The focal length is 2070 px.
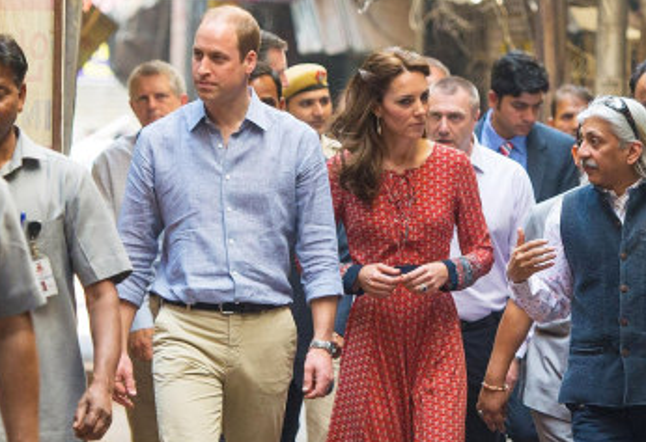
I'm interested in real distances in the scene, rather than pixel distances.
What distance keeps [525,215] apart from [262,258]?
1.94 meters

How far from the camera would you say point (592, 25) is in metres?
19.5

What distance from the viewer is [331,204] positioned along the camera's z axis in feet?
24.7

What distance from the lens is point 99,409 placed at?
18.8ft

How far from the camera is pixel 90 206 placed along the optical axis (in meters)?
6.03

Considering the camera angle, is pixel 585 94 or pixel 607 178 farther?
pixel 585 94

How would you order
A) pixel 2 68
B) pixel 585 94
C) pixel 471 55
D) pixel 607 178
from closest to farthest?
pixel 2 68 < pixel 607 178 < pixel 585 94 < pixel 471 55

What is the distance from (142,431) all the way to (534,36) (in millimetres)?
11427

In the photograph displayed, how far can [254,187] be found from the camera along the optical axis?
7.44 meters

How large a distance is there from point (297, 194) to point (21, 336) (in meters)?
2.83

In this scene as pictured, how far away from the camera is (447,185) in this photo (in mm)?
7588

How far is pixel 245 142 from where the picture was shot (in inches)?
295

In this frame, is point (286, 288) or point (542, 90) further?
point (542, 90)

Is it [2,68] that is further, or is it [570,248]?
[570,248]

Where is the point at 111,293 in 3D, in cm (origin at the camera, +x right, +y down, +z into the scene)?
(-62, 21, 599)

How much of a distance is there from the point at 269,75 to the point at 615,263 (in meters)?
2.70

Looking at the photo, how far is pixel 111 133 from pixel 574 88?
63.1 ft

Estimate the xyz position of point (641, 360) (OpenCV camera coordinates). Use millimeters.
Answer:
(1083, 478, 7111)

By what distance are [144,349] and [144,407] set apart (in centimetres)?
225

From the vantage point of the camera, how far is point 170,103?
9800mm

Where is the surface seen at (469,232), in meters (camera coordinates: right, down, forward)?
(0.54, 0.04, 7.64)

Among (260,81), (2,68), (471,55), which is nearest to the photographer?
(2,68)

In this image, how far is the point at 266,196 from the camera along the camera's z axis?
7.44 metres
